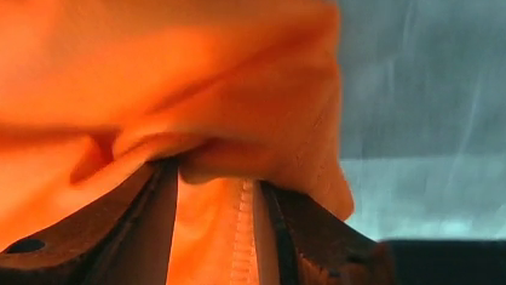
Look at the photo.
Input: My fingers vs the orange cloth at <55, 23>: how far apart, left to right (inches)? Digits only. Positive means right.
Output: -1.5
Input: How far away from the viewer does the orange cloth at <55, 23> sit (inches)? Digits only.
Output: 4.7
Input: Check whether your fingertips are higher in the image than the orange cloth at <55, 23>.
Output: no
